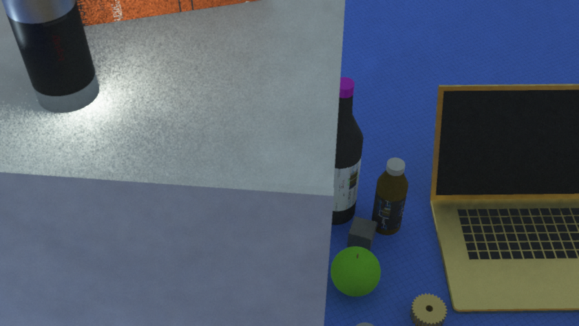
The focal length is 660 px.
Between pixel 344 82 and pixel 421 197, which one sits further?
pixel 421 197

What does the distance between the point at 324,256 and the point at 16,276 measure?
239 millimetres

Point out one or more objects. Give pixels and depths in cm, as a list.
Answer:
- cube (362, 233): 114.2 cm
- gear (428, 310): 107.6 cm
- bottle (390, 198): 111.6 cm
- laptop (508, 196): 123.2 cm

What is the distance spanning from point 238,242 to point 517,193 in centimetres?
90.8

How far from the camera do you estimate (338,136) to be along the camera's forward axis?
3.477ft

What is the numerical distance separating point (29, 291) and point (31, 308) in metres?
0.026

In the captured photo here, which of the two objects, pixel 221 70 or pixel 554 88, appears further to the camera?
pixel 554 88

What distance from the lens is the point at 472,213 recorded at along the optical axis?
47.55 inches

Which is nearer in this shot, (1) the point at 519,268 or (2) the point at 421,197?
(1) the point at 519,268

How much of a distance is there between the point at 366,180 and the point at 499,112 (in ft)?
0.905

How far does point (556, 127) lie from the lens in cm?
118.6

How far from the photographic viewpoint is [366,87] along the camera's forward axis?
4.830 feet

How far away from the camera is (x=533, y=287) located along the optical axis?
3.611 feet

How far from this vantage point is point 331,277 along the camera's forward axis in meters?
1.128

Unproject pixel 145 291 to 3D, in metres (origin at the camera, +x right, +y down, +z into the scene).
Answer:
(-0.109, 0.097, 0.501)

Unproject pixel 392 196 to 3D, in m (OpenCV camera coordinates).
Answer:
(0.173, 0.056, 1.112)

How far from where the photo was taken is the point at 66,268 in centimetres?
48.7

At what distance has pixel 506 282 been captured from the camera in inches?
43.57
